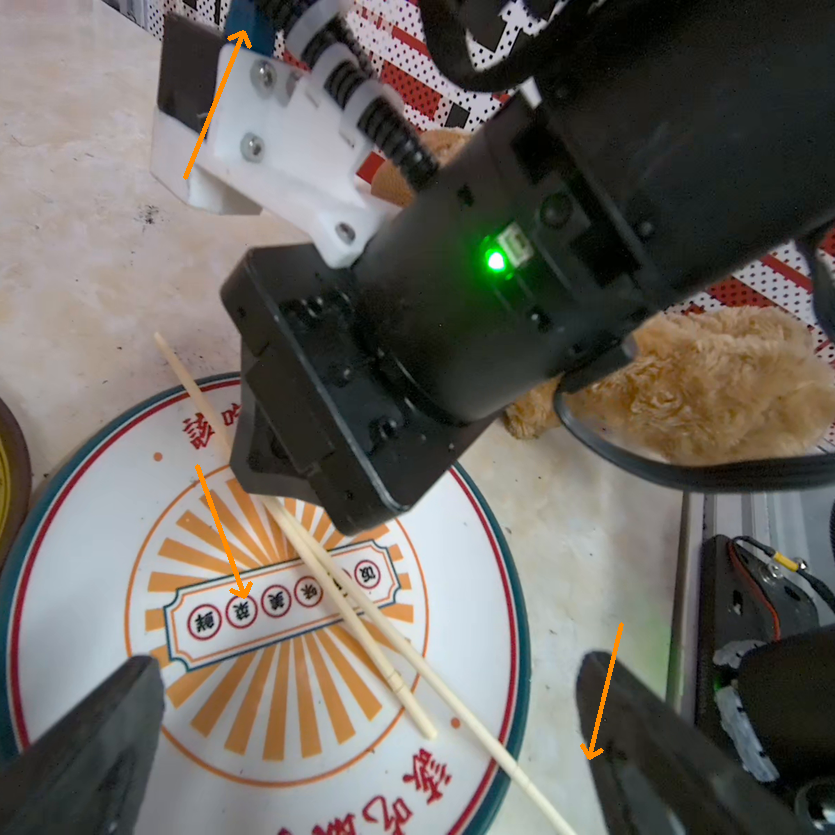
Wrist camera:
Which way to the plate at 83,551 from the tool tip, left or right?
Left
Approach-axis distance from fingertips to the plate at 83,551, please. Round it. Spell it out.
Seven centimetres
